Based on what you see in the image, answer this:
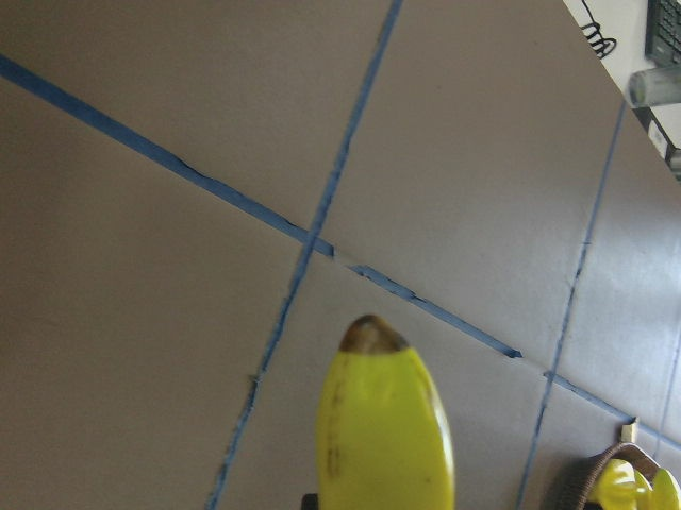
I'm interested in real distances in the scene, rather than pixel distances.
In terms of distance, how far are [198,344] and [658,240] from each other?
76.7 cm

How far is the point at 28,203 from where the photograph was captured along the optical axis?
26.4cm

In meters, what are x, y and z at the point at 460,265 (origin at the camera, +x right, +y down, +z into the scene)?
(0.118, 0.007, 0.489)

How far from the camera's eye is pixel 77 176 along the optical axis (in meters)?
0.28

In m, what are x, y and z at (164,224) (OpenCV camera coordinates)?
(-0.110, -0.021, 0.309)

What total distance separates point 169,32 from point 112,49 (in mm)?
37

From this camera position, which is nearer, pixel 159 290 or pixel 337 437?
pixel 337 437

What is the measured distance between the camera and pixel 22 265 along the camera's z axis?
0.27m

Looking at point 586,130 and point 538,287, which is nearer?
point 538,287

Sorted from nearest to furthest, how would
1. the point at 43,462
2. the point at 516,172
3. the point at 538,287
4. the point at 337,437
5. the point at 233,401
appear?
the point at 337,437 → the point at 43,462 → the point at 233,401 → the point at 516,172 → the point at 538,287

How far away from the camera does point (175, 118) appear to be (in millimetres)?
309

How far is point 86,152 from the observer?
28.0 cm

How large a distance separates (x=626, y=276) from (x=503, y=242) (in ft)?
1.03

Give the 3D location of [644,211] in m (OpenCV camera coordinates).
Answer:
(0.463, -0.070, 0.754)

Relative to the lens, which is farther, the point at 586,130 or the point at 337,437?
the point at 586,130

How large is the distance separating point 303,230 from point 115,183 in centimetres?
13.5

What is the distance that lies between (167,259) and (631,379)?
73.8 cm

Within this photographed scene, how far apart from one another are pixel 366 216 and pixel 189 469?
9.00 inches

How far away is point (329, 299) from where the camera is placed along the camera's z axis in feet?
1.29

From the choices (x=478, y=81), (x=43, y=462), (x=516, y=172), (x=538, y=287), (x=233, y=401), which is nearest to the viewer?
(x=43, y=462)

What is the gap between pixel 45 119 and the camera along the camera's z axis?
0.27 m

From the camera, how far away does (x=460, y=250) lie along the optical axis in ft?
1.60

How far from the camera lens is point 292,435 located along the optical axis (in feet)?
1.24
